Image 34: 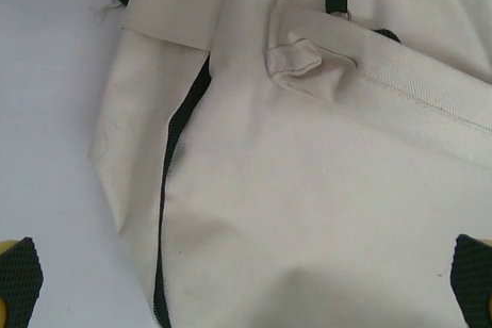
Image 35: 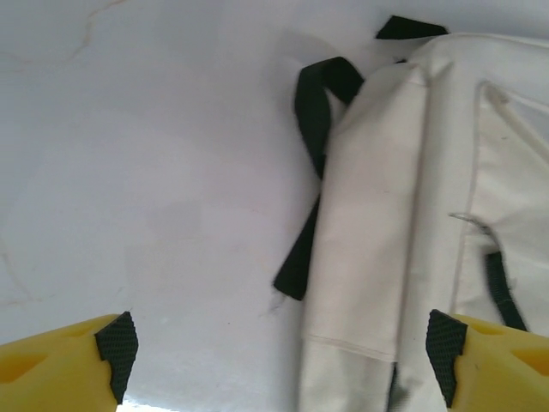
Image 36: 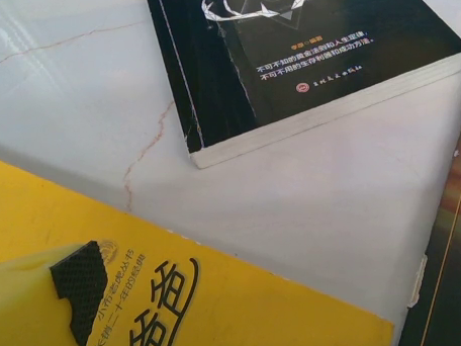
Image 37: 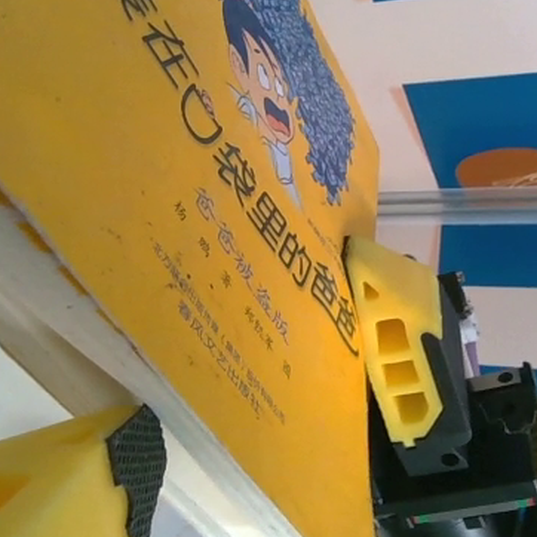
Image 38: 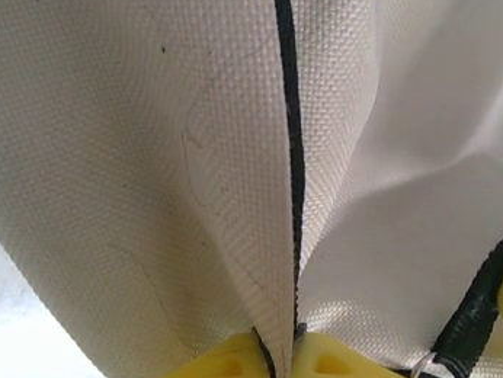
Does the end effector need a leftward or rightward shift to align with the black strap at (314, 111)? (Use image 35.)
right

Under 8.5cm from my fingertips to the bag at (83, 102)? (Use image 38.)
yes

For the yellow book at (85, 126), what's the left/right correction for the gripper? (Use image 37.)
left 3.8cm

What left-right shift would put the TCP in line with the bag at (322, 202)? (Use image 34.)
right 4.3cm

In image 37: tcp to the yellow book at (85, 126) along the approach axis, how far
1.2cm

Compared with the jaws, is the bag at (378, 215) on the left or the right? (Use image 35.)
right

